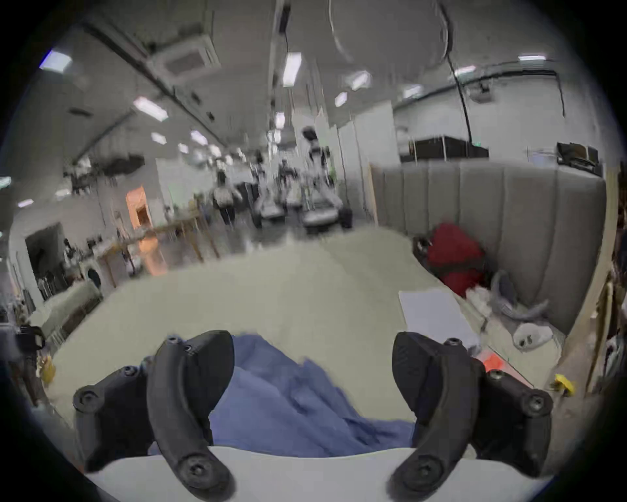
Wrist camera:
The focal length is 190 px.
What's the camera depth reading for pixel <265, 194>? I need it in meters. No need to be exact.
3.7 meters
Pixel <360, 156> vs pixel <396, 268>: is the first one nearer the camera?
no
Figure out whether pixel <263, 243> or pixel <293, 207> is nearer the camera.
pixel <263, 243>
